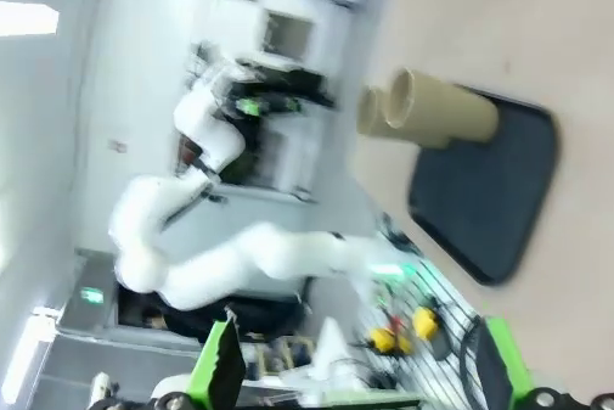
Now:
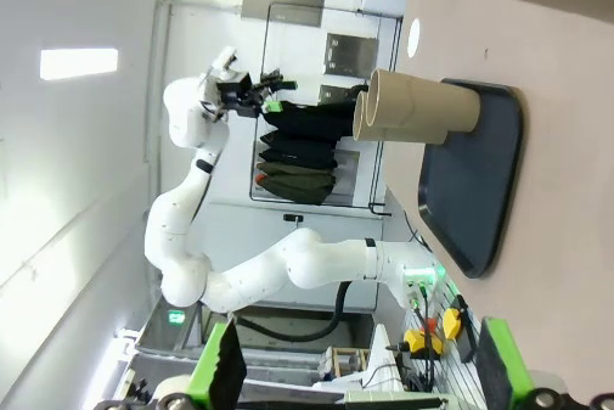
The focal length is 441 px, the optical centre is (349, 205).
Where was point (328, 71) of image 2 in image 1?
[262, 49]
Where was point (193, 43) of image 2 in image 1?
[127, 9]
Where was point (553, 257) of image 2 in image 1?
[589, 275]
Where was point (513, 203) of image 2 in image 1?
[540, 219]
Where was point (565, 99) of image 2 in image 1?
[611, 131]
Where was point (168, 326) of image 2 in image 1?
[86, 305]
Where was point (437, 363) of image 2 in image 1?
[401, 360]
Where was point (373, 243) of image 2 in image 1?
[341, 237]
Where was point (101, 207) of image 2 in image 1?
[24, 179]
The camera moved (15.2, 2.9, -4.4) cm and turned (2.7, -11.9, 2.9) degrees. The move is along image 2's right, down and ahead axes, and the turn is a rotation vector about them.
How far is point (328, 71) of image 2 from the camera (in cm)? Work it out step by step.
Match in image 1: (262, 49)
Lens distortion: too large to triangulate
Estimated depth: about 419.3 cm
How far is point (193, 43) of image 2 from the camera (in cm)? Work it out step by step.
Match in image 1: (127, 9)
Lens distortion: too large to triangulate
Estimated depth: about 397.5 cm
